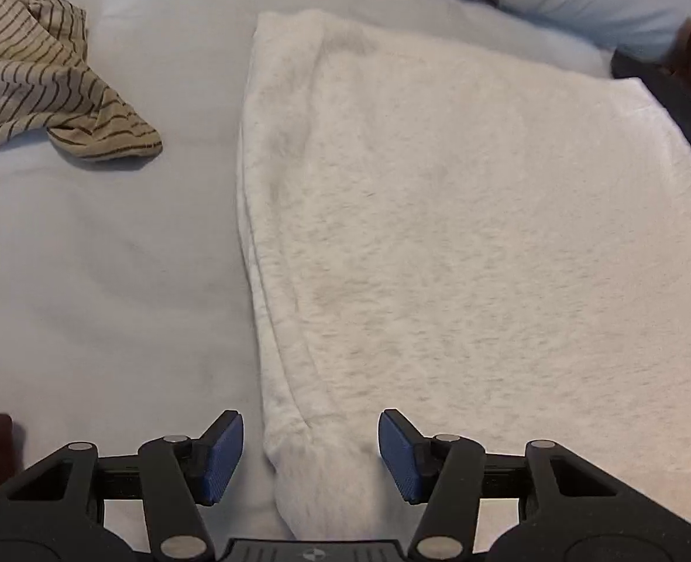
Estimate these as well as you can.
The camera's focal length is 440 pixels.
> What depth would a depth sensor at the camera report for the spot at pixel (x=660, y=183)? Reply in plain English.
From the lens, the spot at pixel (x=660, y=183) is about 0.372 m away.
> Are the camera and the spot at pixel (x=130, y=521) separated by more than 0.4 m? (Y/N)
N.
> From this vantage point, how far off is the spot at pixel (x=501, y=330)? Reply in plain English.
The spot at pixel (x=501, y=330) appears at a camera distance of 0.244 m.
